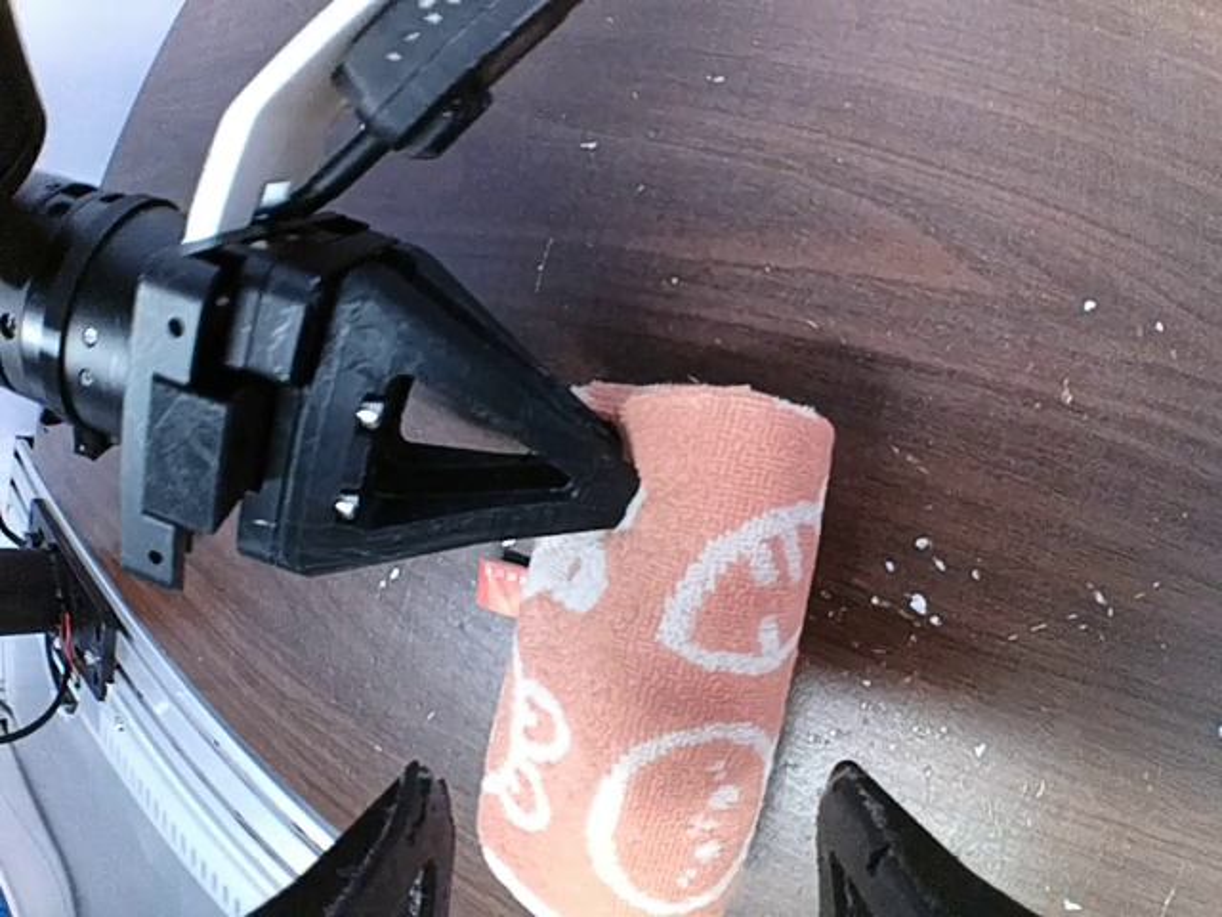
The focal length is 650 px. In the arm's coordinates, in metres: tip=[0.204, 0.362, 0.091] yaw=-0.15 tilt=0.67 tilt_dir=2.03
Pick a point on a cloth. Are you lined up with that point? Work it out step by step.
Cloth: pixel (659, 625)
Spot straight below the gripper: (708, 732)
Error right in the image ≈ -0.011 m
Error up in the image ≈ 0.023 m
Image right, in the arm's axes = (cos(yaw), sin(yaw)) = (cos(-0.15), sin(-0.15)) = (0.989, -0.149)
Image up, in the arm's axes = (-sin(yaw), cos(yaw)) = (0.149, 0.989)
Move = error right × image right + error up × image up = -0.011 × (0.989, -0.149) + 0.023 × (0.149, 0.989) = (-0.007, 0.024) m
Target = tip + move = (0.204, 0.362) + (-0.007, 0.024) = (0.197, 0.386) m
Length of the move = √((-0.007)² + 0.024²) = 0.025 m
Lined up (within 0.02 m)? 0.025 ≥ 0.02, so no
